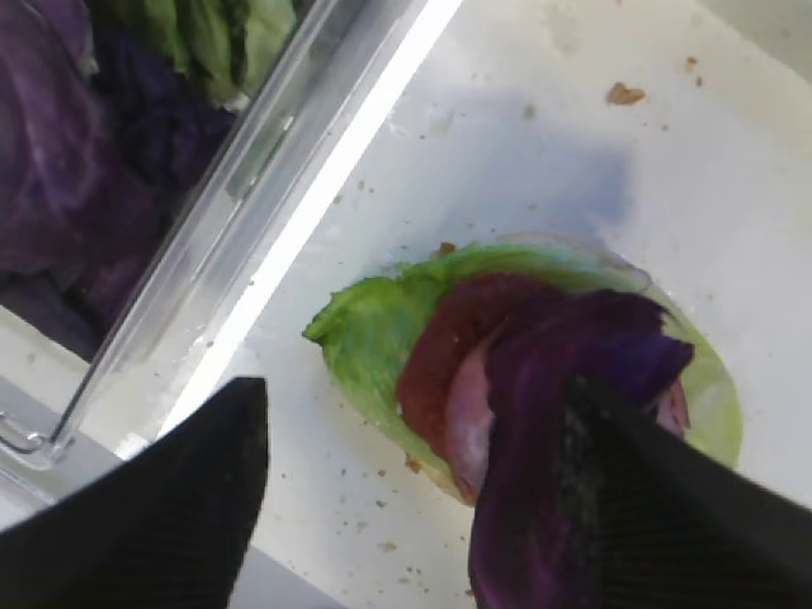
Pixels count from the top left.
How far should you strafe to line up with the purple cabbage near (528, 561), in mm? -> Right 27 millimetres
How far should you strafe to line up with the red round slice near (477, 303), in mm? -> Right 19 millimetres
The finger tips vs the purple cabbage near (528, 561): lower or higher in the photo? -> Higher
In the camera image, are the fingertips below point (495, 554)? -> No
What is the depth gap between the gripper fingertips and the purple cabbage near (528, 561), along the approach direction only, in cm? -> About 0.7 centimetres
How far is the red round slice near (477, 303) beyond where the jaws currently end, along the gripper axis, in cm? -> About 5.7 centimetres
